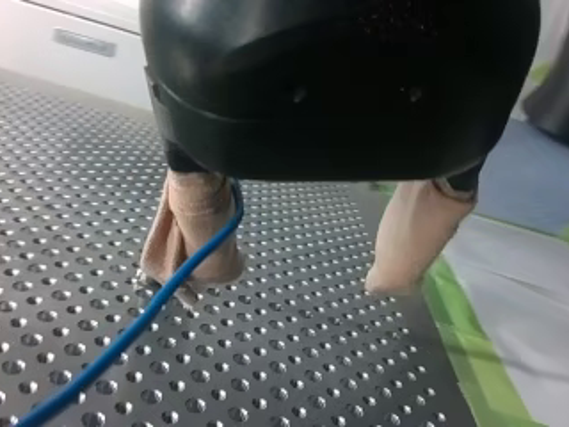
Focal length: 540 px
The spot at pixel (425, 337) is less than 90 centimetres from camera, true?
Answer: yes
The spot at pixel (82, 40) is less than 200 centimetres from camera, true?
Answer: yes
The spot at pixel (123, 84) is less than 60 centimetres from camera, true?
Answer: no
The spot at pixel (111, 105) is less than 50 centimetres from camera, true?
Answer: no
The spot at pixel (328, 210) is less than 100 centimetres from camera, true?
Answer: yes
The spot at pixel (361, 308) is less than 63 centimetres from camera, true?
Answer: yes
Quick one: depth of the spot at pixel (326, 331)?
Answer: I'd say 34.0 centimetres.
